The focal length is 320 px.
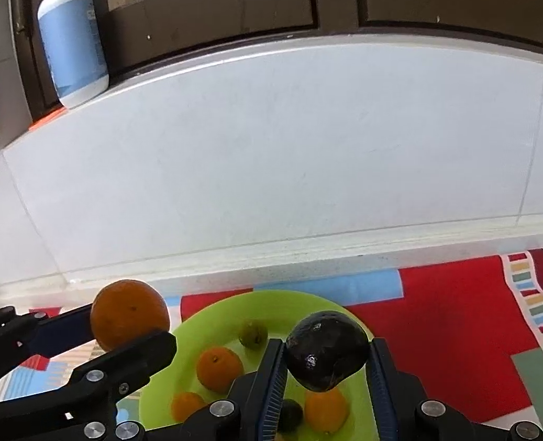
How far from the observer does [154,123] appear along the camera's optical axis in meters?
0.27

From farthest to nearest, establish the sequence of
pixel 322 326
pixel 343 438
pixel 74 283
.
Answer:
pixel 74 283, pixel 343 438, pixel 322 326

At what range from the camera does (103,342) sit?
5.14 inches

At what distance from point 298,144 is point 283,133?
0.054ft

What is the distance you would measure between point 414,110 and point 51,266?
46.4 centimetres

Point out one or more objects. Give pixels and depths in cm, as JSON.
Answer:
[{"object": "dark avocado", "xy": [327, 351], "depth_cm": 10.1}]

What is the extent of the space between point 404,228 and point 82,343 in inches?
11.71

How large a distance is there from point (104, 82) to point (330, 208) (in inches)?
10.45

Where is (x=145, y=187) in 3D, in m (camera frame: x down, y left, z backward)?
(-0.034, 0.125, -0.301)

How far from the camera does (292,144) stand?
0.27 m

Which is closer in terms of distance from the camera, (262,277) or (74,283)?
(262,277)

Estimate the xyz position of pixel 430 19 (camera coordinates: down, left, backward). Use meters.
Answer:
(-0.209, -0.145, -0.250)

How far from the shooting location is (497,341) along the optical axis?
229 mm

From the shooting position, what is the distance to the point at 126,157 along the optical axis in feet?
0.93

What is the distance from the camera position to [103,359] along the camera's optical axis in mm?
104

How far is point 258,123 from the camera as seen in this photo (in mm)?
264

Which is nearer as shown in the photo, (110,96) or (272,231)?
(110,96)

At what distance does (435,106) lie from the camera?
0.792ft
